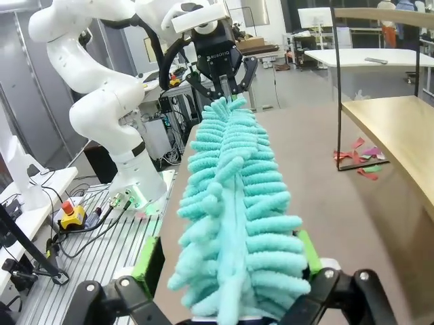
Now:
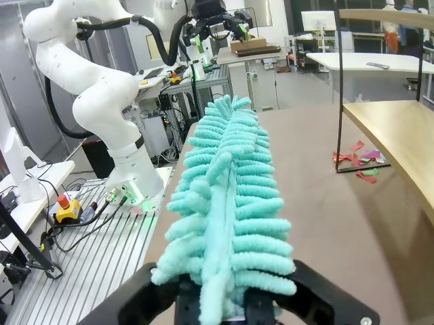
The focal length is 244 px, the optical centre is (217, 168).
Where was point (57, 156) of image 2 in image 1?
[60, 162]
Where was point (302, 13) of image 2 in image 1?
[299, 10]
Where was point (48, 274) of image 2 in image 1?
[55, 280]
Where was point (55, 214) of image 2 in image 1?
[60, 220]
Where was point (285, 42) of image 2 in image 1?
[283, 40]
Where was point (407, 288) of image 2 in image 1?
[410, 283]
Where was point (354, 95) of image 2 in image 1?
[354, 91]
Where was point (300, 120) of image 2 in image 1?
[300, 119]
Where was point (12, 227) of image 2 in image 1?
[17, 235]
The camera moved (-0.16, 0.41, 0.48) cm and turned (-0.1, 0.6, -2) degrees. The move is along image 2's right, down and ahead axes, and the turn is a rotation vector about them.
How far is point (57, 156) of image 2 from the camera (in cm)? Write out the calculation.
Match in image 1: (60, 162)
Lens distortion: too large to triangulate
Depth ≈ 298.8 cm
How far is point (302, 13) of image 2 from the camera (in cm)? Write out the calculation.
Match in image 1: (299, 10)
Lens distortion: too large to triangulate
Depth ≈ 429.7 cm
